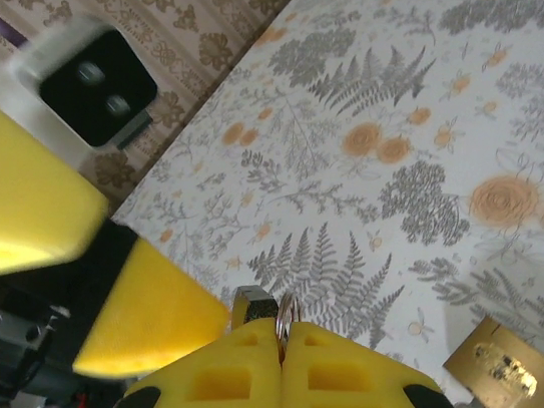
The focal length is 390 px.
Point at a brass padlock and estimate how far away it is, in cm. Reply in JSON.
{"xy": [517, 383], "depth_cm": 19.1}
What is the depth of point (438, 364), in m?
0.233
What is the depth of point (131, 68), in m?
0.168
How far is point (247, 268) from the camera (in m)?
0.378
